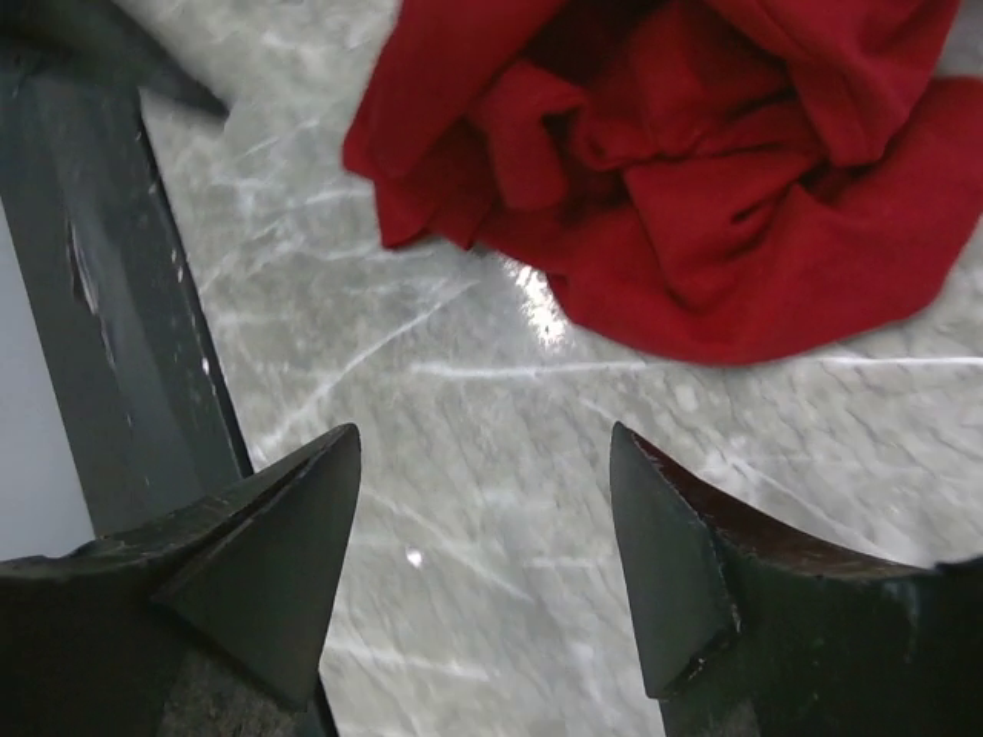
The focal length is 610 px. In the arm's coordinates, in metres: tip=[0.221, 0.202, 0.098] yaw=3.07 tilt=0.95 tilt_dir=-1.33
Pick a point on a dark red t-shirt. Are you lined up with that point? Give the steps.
Dark red t-shirt: at (707, 185)
Spot straight below the gripper: (585, 416)
Gap right in the image ≈ 0.048 m
Gap up in the image ≈ 0.074 m
Image right, in the arm's axes = (cos(yaw), sin(yaw)) = (cos(3.07), sin(3.07)) = (-0.997, 0.072)
Image up, in the arm's axes = (-sin(yaw), cos(yaw)) = (-0.072, -0.997)
Move = gap right × image right + gap up × image up = 0.048 × (-0.997, 0.072) + 0.074 × (-0.072, -0.997) = (-0.053, -0.070) m
Goal = tip + move = (0.221, 0.202) + (-0.053, -0.070) = (0.168, 0.132) m
Length of the move = √((-0.053)² + (-0.070)²) = 0.088 m
Lined up (within 0.02 m)? 0.088 ≥ 0.02, so no
